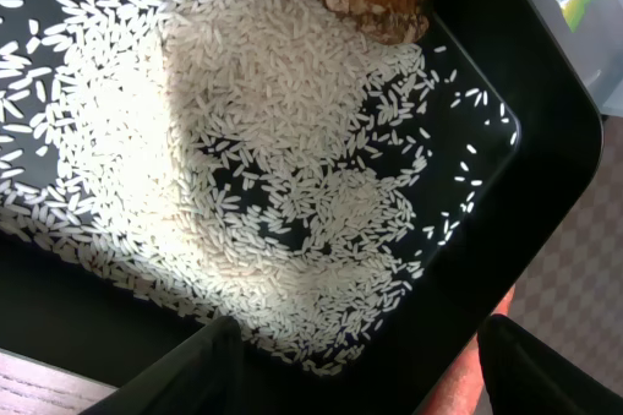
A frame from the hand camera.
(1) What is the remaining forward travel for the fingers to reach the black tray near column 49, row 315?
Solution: about 22 millimetres
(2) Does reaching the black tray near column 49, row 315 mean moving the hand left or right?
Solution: left
